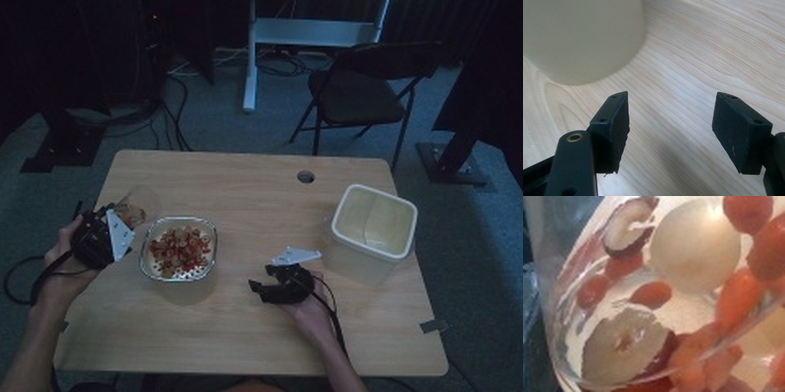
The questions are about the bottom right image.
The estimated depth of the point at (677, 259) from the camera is 7 centimeters.
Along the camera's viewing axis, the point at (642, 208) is 6 centimeters out.
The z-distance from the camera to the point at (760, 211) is 6 centimeters.
